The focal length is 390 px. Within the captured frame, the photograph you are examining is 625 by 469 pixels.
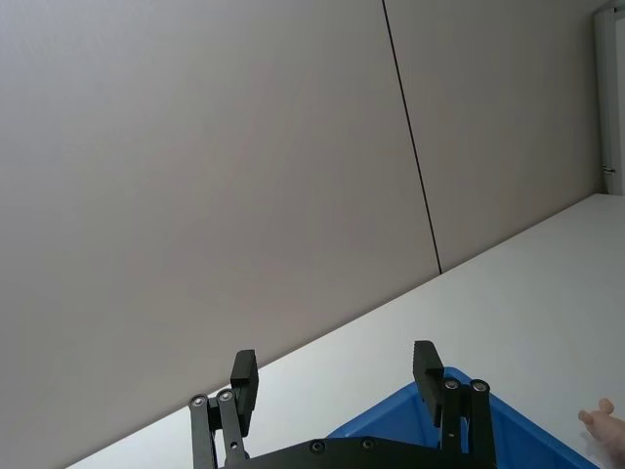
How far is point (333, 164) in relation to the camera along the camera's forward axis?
573 mm

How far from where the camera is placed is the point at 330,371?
1.704 ft

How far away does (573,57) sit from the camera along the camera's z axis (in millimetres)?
723

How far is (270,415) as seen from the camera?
1.549 ft

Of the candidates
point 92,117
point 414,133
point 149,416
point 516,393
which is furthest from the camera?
point 414,133

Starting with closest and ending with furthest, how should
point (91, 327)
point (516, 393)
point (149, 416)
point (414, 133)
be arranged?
1. point (516, 393)
2. point (91, 327)
3. point (149, 416)
4. point (414, 133)

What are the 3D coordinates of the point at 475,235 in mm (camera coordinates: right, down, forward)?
(296, 14, 706)

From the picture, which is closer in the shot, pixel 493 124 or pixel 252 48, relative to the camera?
pixel 252 48

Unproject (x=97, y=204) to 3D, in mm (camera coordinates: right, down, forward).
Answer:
(-261, -29, 460)

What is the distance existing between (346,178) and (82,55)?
0.37m

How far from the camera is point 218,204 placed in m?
0.52

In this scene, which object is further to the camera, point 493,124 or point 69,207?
point 493,124

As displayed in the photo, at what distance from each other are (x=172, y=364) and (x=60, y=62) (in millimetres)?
397

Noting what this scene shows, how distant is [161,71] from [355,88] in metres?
0.27

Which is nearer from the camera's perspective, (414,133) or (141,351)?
(141,351)

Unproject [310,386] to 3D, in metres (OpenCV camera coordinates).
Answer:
(-0.005, 0.207, 0.504)

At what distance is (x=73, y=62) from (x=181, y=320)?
33.9cm

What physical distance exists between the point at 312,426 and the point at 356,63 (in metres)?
0.49

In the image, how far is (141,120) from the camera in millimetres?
464

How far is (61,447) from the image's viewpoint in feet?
1.60

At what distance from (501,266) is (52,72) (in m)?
0.69

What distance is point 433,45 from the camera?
0.60 m

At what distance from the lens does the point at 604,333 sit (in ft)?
1.46
